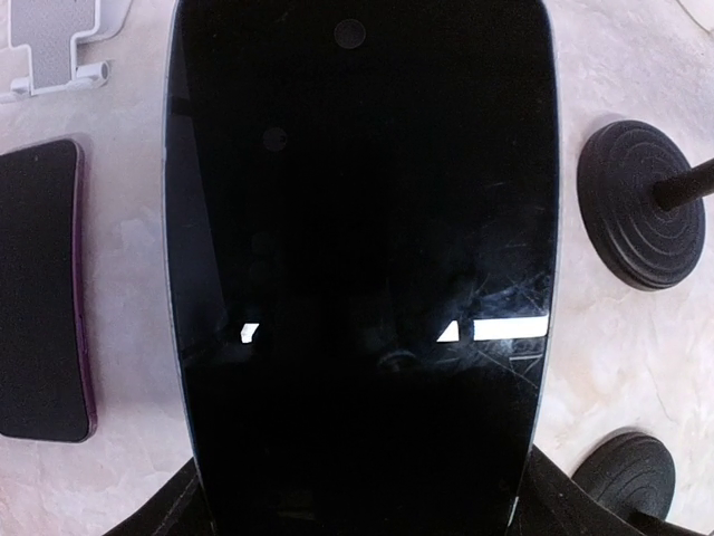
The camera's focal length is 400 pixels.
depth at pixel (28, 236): 14 centimeters.
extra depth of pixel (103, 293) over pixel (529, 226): 10 centimeters.
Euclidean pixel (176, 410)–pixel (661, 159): 31 centimeters.
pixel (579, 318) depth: 20 centimeters.
